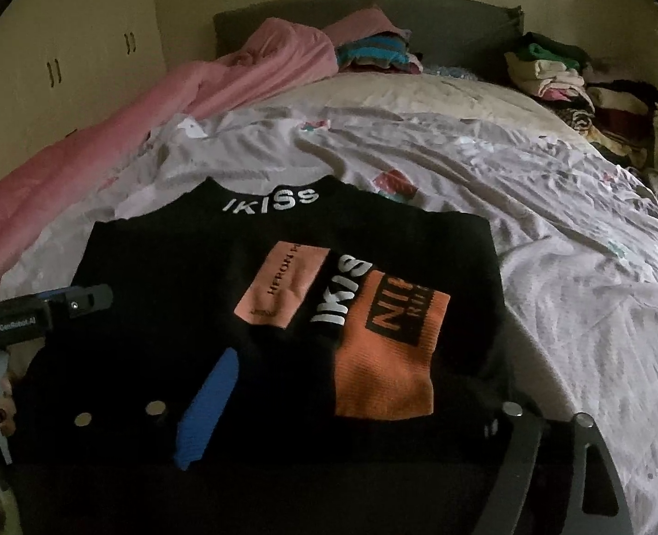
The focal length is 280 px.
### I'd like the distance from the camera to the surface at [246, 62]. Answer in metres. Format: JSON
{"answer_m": 0.949}

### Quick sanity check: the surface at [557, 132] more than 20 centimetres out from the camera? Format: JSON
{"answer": true}

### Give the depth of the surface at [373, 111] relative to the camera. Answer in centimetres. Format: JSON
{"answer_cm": 47.7}

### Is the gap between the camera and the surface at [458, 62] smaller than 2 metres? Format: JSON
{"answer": true}

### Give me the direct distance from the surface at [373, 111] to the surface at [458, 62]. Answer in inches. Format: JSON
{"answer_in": 55.7}

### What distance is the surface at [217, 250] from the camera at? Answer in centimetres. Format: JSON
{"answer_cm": 20.8}

